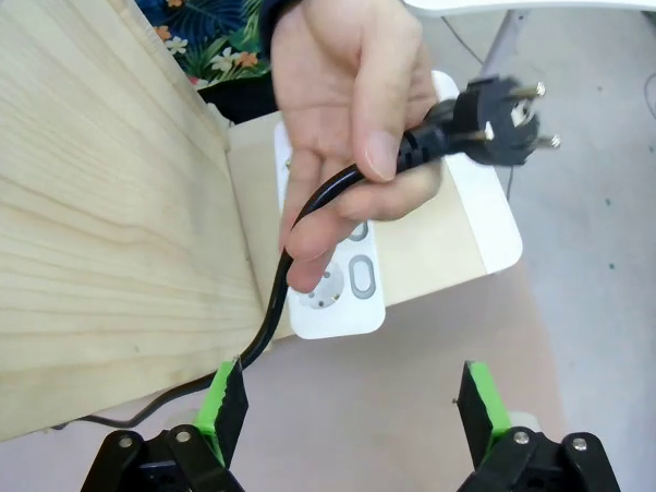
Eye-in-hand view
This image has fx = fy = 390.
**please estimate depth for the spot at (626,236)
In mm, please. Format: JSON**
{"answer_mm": 1223}

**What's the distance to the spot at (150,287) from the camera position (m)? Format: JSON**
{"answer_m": 0.145}

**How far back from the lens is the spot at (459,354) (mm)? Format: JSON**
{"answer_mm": 353}

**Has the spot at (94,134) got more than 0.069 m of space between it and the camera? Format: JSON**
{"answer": true}

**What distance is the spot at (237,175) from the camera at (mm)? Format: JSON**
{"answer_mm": 355}

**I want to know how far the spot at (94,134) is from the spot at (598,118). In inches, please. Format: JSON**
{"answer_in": 70.3}

